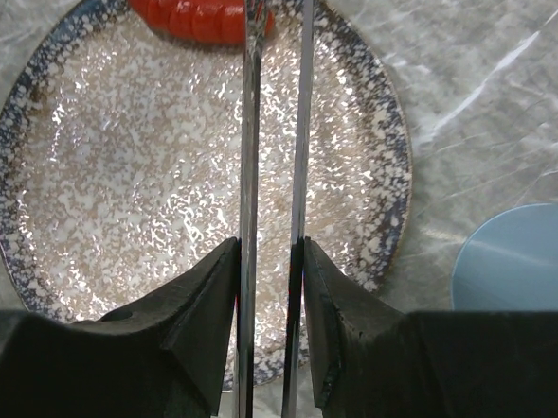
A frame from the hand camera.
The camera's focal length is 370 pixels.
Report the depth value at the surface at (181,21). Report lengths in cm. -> approximately 22.3 centimeters
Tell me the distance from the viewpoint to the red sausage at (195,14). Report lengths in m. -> approximately 0.219 meters
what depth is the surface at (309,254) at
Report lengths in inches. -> approximately 4.9 inches
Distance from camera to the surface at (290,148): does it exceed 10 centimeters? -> yes
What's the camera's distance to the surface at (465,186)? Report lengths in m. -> approximately 0.223 meters
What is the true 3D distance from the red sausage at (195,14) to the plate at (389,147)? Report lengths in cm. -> approximately 13.9 centimeters
